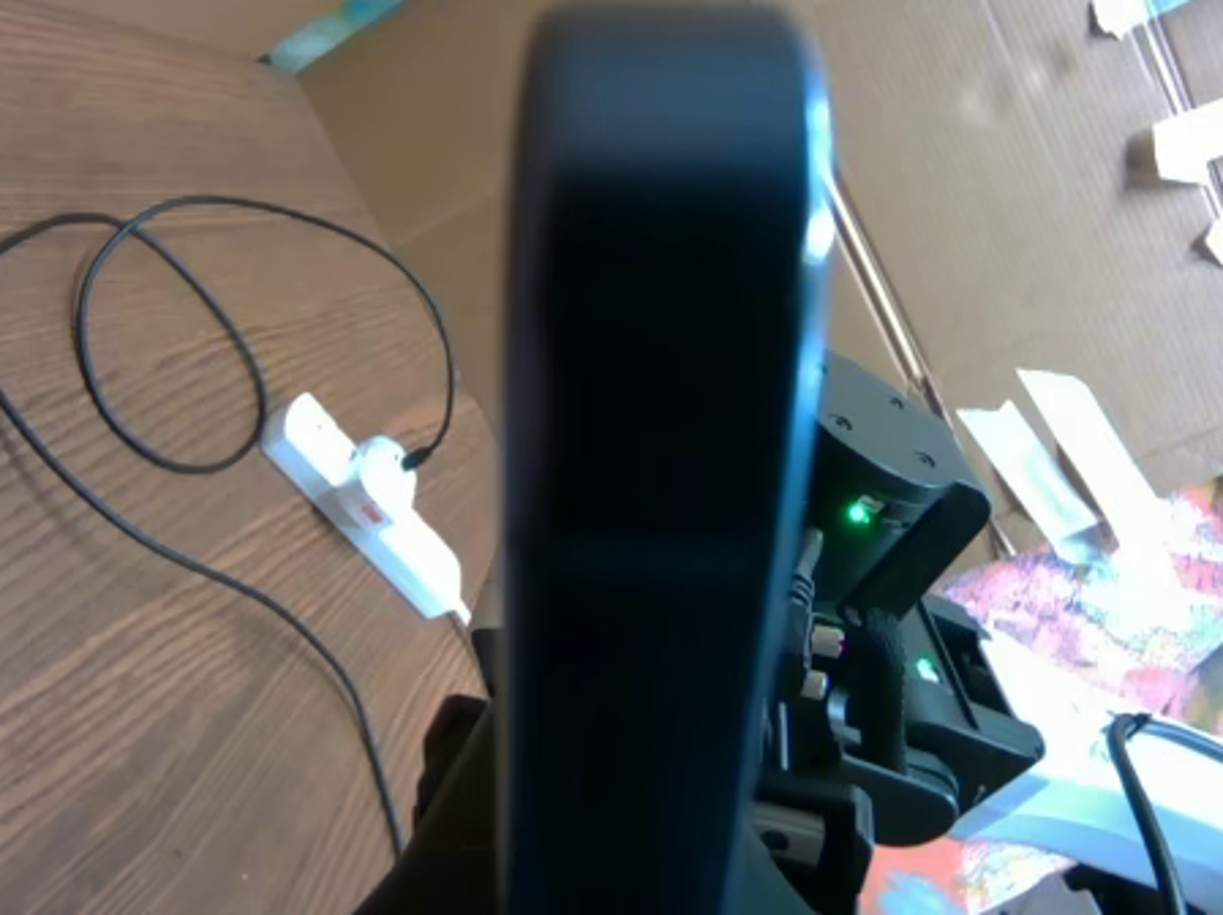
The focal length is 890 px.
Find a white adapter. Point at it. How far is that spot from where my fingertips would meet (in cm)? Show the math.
Where the fingertips would meet: pixel (547, 740), depth ≈ 9.5 cm
White adapter: pixel (350, 477), depth ≈ 62.0 cm
Forward = object depth - fingertip depth = 62.0 - 9.5 = 52.5 cm
Right of the fingertips ≈ -14.3 cm
Down from the fingertips ≈ 0.2 cm
Distance = √(forward² + right² + down²) = √(52.5² + (-14.3)² + 0.2²) = 54.4 cm
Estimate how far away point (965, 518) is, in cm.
24.1
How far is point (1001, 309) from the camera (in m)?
0.879
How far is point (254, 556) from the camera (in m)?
0.551
